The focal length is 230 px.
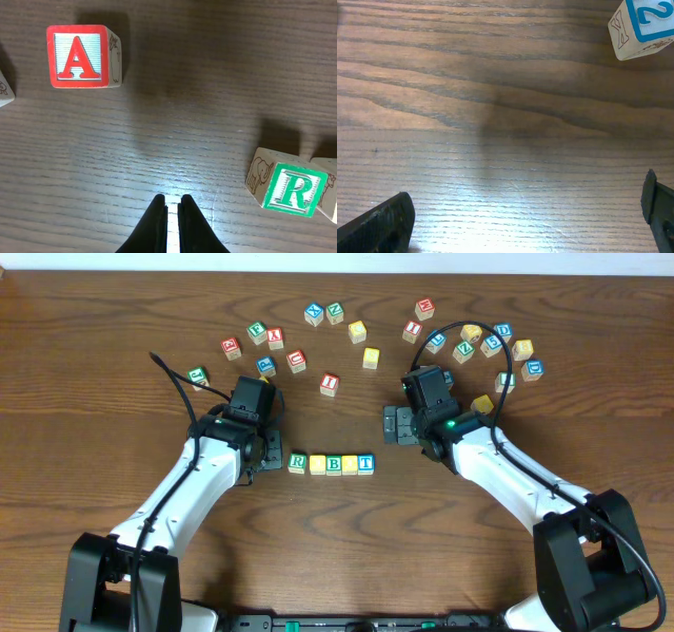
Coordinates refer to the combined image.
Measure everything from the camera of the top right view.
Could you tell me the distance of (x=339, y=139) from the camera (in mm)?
171

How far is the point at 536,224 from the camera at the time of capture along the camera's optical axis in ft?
0.500

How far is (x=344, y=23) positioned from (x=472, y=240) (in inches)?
7.19

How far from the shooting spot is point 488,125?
6.30 inches

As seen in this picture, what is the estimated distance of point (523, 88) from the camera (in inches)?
6.27

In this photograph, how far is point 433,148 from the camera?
0.535ft

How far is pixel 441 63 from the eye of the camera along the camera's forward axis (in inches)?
6.56

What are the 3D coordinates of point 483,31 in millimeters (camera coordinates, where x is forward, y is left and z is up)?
(165, 16, 68)

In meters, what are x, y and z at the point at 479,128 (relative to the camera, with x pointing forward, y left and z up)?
(0.161, 0.017, -0.002)

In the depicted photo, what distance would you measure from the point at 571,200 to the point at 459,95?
105 millimetres

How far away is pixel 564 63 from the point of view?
0.516 ft

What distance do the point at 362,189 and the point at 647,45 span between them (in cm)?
20.9

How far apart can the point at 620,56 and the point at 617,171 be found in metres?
0.078

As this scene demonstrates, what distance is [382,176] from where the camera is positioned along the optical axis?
0.166 m
